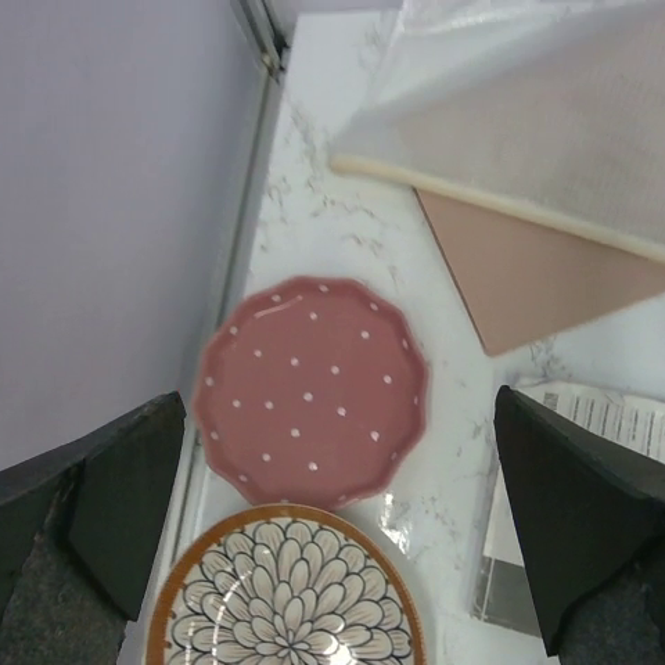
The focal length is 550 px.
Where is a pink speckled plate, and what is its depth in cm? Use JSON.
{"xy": [309, 398], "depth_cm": 45.1}
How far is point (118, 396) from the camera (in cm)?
41.6
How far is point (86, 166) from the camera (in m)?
0.362
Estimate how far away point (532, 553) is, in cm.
11.9
